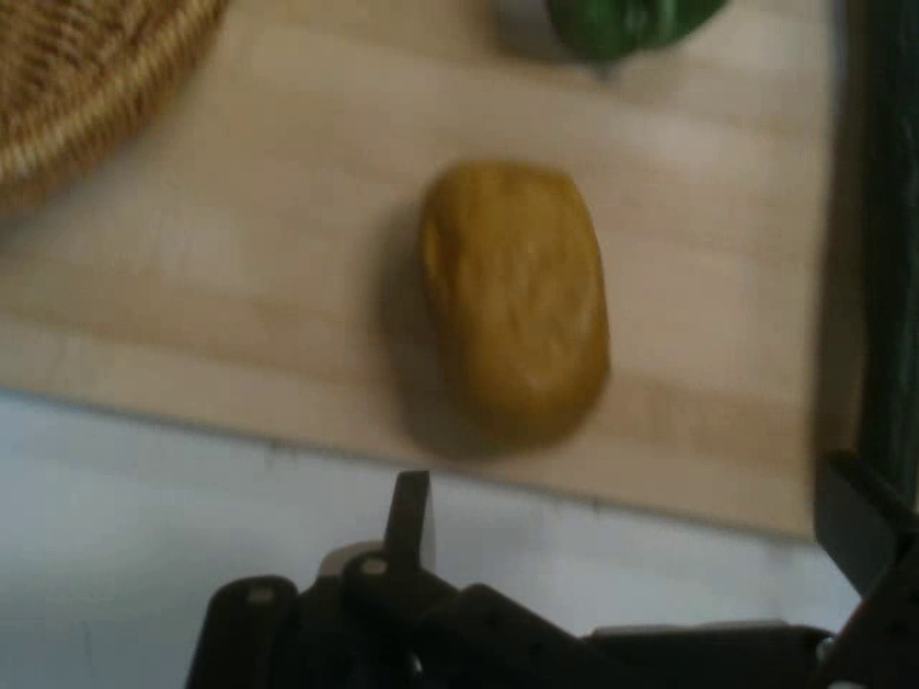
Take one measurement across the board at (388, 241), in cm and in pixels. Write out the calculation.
Actual span ≈ 27.9 cm
Edge pixels: (33, 220), (820, 268)
Span in the image = sqrt((820 - 33)^2 + (268 - 220)^2) = 788 px
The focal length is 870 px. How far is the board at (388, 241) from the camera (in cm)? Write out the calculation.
Depth = focal length * actual span / span in the image = 870 * 27.9 / 788 = 30.8 cm
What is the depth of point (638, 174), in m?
0.32
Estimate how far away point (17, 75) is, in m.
0.28
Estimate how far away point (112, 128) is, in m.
0.27
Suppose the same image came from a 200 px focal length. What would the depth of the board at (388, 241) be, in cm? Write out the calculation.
Depth = focal length * actual span / span in the image = 200 * 27.9 / 788 = 7.1 cm
